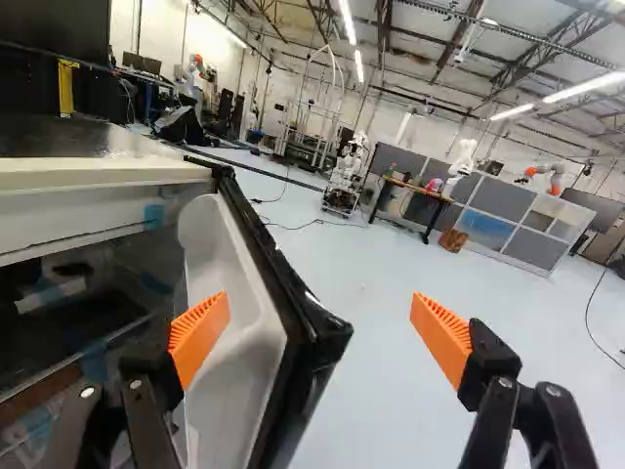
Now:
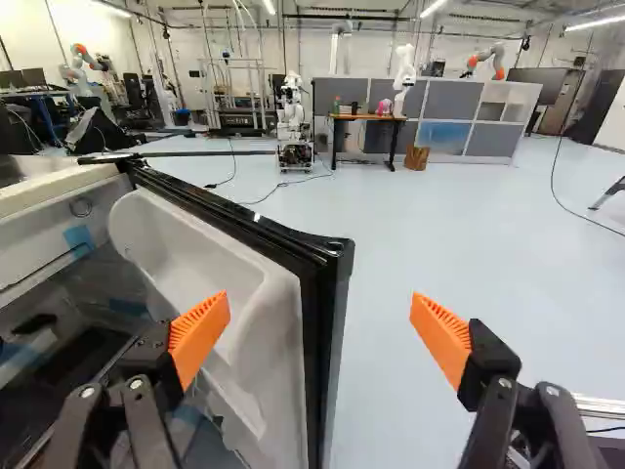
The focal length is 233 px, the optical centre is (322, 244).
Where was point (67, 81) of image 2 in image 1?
[176, 78]
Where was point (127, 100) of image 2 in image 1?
[217, 109]
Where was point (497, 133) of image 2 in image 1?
[540, 243]
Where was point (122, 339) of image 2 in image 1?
[133, 313]
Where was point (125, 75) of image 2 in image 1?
[223, 90]
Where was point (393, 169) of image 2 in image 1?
[426, 242]
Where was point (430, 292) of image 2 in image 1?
[432, 381]
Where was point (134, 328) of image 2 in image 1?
[151, 305]
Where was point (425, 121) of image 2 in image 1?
[470, 209]
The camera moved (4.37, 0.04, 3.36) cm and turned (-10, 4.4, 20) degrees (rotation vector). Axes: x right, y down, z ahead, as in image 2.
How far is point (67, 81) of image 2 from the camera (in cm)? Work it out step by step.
In image 1: (176, 78)
Lens distortion: too large to triangulate
Estimated depth ≈ 478.2 cm
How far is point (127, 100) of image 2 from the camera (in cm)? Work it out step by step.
In image 1: (217, 109)
Lens distortion: small
Without the rotation = (217, 109) rotated by (10, -4.4, -20) degrees = (126, 98)
Shift in y = 98 − 100 = -2 px, too small to triangulate
Estimated depth ≈ 643.0 cm
